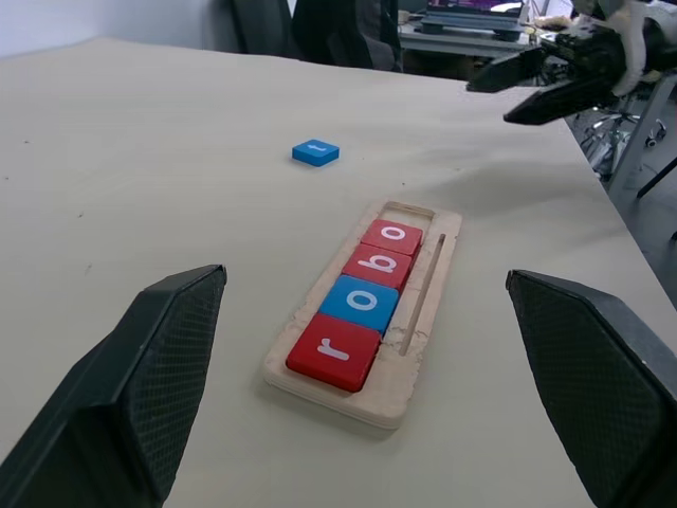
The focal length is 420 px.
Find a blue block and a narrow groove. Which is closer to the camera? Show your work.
Blue block: at (355, 301), depth ≈ 21.4 cm
Narrow groove: at (442, 237), depth ≈ 28.5 cm
Comparison: 21.4 < 28.5
Closer to the camera: blue block
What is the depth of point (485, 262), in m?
0.276
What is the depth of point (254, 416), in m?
0.173
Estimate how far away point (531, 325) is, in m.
0.090
